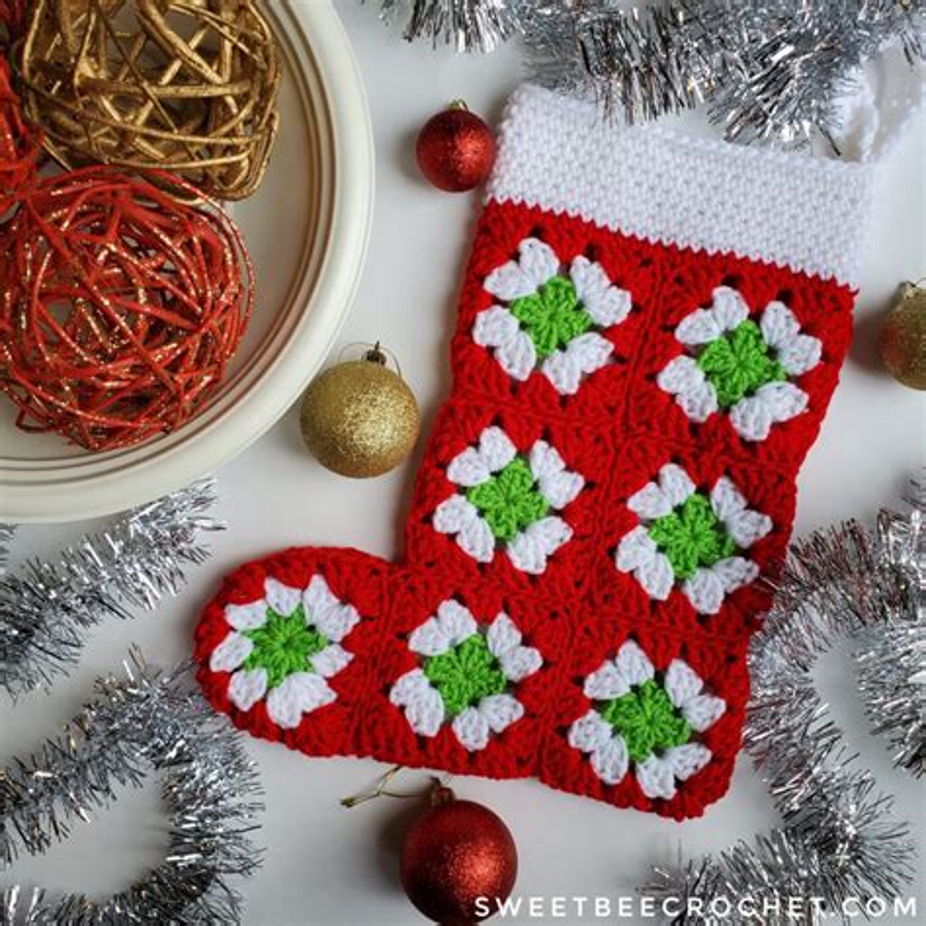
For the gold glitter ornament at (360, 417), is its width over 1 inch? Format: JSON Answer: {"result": true}
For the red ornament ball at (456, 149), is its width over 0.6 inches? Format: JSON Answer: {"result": true}
